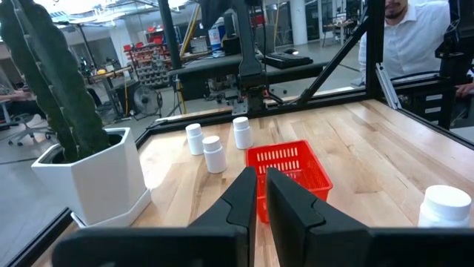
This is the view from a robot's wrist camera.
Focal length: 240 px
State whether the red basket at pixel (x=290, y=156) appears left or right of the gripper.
Hmm, right.
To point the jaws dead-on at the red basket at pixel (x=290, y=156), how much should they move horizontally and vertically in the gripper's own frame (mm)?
It's 87 millimetres to the right and 138 millimetres down in the gripper's frame.
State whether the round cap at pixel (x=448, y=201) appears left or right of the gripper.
Hmm, right.
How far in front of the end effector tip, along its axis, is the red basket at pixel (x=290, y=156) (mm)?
320 millimetres or so.
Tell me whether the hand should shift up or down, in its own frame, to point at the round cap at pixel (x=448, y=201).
In gripper coordinates, pointing straight at the round cap at pixel (x=448, y=201) requires the gripper to move down.
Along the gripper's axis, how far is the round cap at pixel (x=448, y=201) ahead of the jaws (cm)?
About 10.8 centimetres.
